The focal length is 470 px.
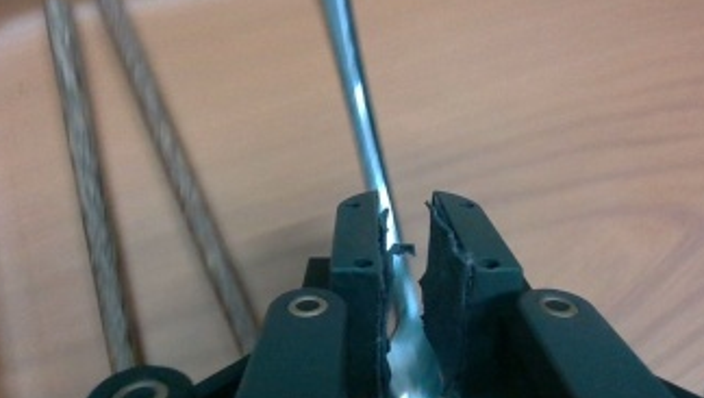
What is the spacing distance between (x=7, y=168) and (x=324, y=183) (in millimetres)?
86

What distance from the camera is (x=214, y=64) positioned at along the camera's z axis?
15.3 centimetres

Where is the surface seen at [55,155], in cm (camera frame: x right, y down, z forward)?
(-8.2, -1.2, 13.2)

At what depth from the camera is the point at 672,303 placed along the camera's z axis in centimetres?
13.8

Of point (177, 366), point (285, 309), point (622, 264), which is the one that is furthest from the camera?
point (622, 264)

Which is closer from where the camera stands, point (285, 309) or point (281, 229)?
point (285, 309)

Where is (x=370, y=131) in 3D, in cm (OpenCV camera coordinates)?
(0.6, -2.1, 15.0)

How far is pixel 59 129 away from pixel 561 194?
0.498 ft

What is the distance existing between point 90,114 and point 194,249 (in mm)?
53

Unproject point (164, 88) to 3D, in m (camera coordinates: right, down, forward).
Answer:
(-0.058, -0.034, 0.147)

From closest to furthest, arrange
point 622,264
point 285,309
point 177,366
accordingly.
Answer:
point 285,309 → point 177,366 → point 622,264

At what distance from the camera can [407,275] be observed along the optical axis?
0.117 m

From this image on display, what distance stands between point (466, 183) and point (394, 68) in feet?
0.155

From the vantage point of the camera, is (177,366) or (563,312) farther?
(177,366)

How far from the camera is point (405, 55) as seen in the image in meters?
0.165

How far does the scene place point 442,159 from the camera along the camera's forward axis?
0.488ft

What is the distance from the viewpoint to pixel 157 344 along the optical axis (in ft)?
0.378

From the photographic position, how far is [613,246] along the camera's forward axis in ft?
0.470

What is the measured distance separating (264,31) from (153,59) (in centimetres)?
3.7

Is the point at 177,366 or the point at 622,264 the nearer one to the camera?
the point at 177,366

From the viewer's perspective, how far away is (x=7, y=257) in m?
0.119

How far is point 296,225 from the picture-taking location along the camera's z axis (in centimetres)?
13.3

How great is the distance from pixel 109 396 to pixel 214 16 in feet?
0.446
